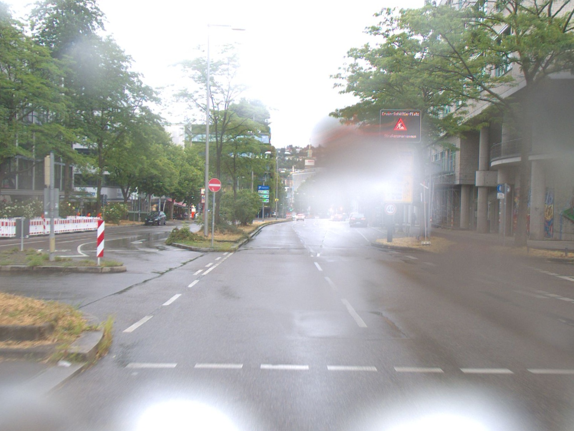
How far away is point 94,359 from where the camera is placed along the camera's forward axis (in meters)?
6.39

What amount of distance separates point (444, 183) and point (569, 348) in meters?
51.8

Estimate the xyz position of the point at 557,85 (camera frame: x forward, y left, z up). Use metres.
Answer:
(34.60, -15.47, 7.05)

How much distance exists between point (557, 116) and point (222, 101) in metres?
18.4

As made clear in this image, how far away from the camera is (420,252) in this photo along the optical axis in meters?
26.0

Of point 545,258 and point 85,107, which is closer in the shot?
point 545,258

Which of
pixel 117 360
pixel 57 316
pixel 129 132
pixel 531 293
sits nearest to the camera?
pixel 117 360

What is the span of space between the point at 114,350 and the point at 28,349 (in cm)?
97

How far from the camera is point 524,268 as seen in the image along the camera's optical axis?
763 inches

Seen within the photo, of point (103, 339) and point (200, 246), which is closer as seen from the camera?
point (103, 339)

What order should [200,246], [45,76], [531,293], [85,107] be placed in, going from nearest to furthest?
[531,293] < [200,246] < [45,76] < [85,107]

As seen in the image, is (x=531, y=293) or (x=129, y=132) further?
(x=129, y=132)

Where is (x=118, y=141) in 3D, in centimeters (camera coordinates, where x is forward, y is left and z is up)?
(6314, 1737, 732)

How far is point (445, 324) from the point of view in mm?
9070

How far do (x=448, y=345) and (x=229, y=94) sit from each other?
107 ft

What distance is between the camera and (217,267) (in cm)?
1845

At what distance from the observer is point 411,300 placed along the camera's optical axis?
455 inches

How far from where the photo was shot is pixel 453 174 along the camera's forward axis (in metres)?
59.0

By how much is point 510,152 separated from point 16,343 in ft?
120

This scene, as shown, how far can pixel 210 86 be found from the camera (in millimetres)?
35208

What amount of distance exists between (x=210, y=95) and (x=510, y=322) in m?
29.5

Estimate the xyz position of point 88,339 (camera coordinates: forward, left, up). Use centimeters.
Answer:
(679, 220, -131)

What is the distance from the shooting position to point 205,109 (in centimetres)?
3859
